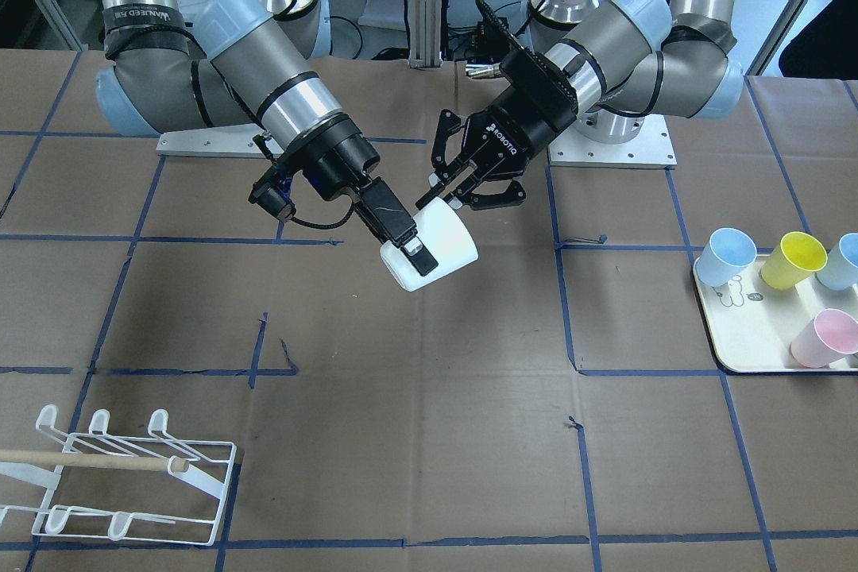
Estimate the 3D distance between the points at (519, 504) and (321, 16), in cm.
83.7
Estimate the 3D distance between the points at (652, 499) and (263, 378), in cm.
59.3
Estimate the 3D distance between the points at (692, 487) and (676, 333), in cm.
24.3
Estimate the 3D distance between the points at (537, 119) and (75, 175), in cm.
89.7
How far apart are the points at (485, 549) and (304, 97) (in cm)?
59.6
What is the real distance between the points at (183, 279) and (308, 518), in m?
0.45
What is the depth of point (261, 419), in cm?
80.5
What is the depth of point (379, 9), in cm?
233.3
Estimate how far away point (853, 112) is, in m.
1.21
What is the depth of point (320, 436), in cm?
80.1
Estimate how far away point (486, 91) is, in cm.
114.0
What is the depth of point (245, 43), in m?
0.52
